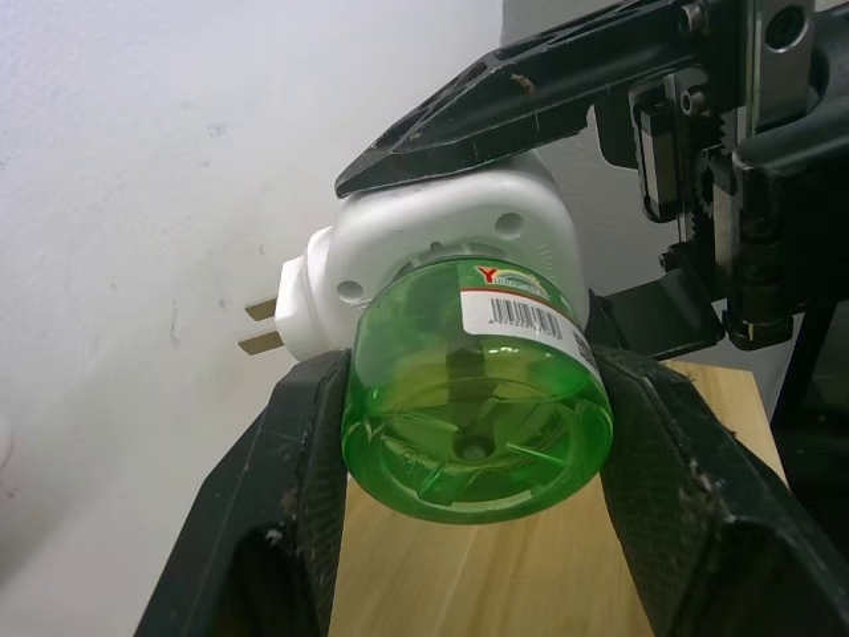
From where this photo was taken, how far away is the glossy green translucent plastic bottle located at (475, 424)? 8.0 cm.
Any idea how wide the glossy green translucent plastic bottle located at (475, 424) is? 3.9 cm.
